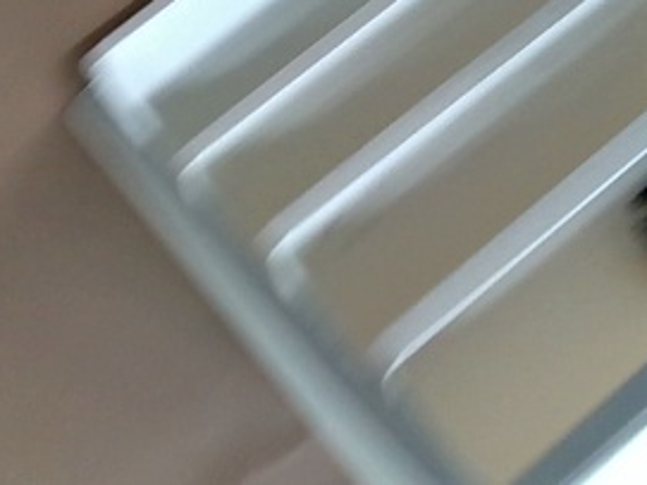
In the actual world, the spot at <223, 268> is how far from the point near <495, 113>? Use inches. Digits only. 4.6
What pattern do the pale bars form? They form a pattern of roughly parallel diagonal stripes with gaps between them.
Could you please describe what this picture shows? The picture is a blurry close-up of a pale, slatted or rack-like object with parallel bars joined to a long edge, set against a brownish background.
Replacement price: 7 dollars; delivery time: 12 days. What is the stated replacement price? 7 dollars
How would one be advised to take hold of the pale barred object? It would be advisable to grip it gently but firmly by one of its bars or its long edge.
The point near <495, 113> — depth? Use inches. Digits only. 13.9
